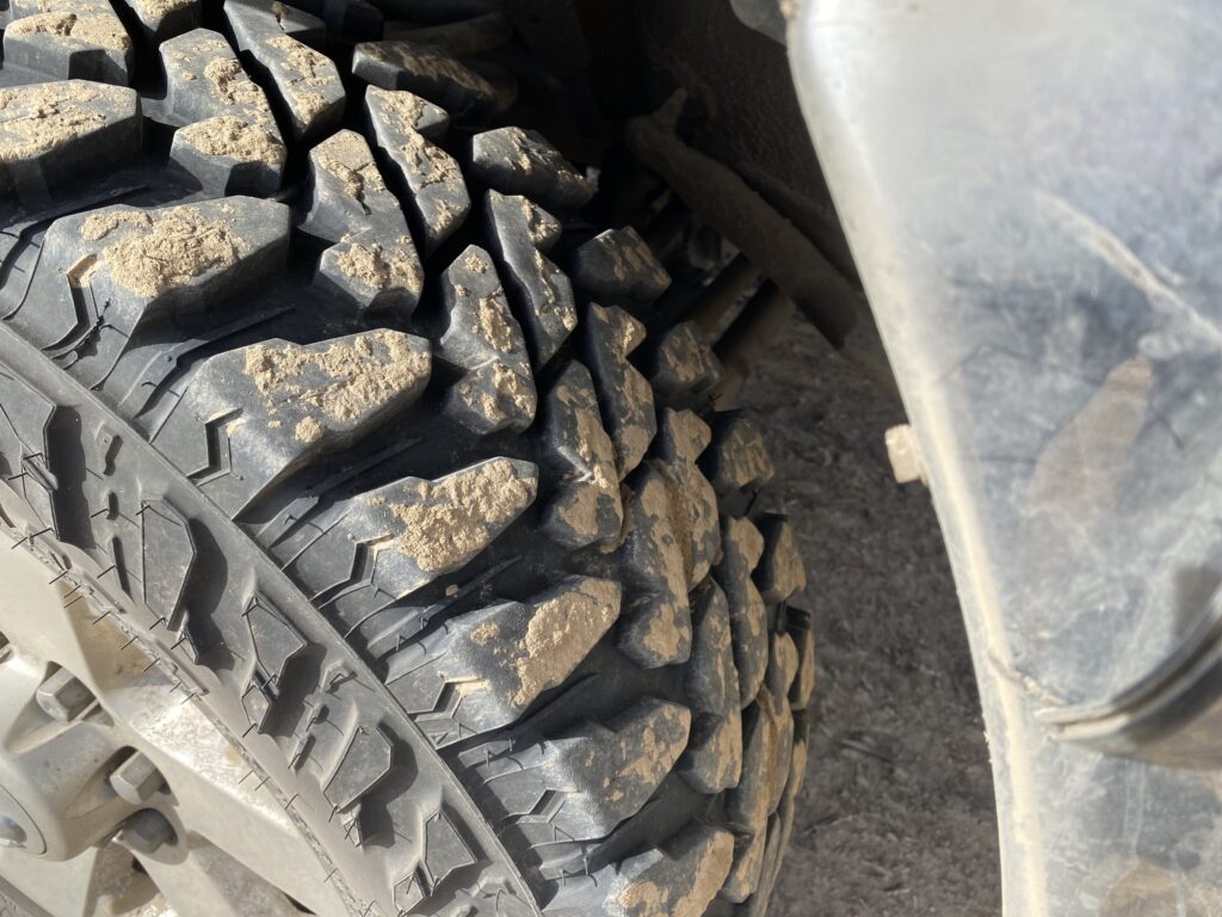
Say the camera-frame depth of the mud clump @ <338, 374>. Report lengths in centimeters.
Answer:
56.7
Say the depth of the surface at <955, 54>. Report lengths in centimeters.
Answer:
45.5
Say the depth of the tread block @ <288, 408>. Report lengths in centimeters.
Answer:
55.7
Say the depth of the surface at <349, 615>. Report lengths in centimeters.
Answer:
58.1
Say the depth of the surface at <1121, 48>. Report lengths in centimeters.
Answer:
45.2
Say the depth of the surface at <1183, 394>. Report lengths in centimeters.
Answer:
45.3
